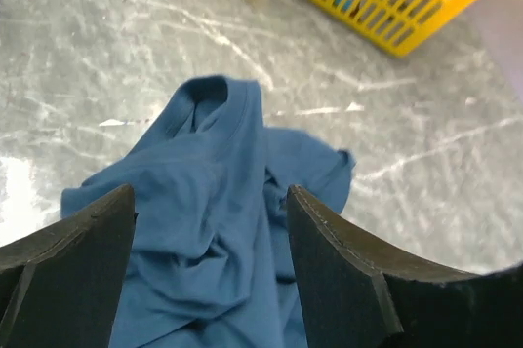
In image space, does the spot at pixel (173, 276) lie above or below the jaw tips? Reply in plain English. The spot at pixel (173, 276) appears below the jaw tips in the photo.
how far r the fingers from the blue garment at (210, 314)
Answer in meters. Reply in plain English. Straight-line range from the fingertips to the blue garment at (210, 314): 0.149 meters.
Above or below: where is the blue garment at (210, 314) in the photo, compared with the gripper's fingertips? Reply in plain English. The blue garment at (210, 314) appears below the gripper's fingertips in the photo.
